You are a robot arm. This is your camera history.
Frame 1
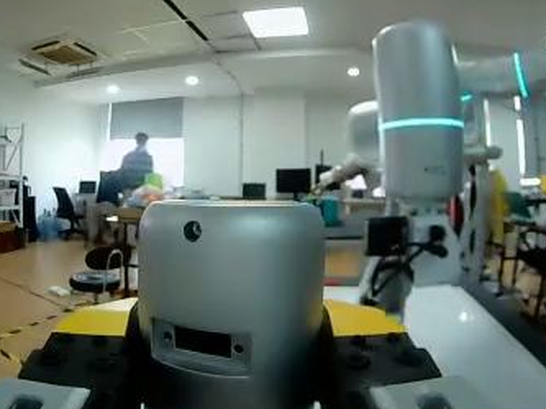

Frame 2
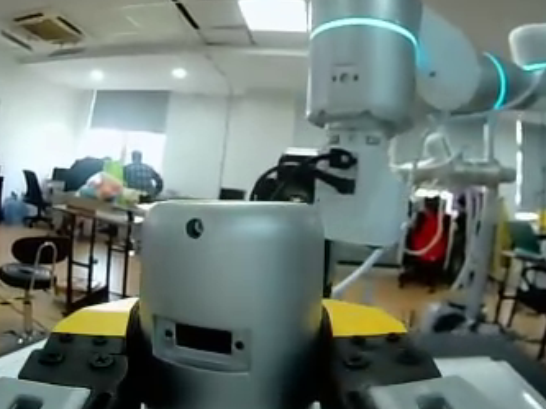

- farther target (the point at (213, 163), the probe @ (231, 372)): point at (213, 163)
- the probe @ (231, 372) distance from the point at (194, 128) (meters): 5.0
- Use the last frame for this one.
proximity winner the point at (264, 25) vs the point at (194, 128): point at (264, 25)
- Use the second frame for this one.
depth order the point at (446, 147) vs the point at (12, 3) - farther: point at (12, 3)
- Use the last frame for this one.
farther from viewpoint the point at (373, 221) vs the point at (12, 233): point at (12, 233)
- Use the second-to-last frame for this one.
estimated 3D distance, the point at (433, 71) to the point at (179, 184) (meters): 5.2
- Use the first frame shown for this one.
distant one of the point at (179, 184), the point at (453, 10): point at (179, 184)
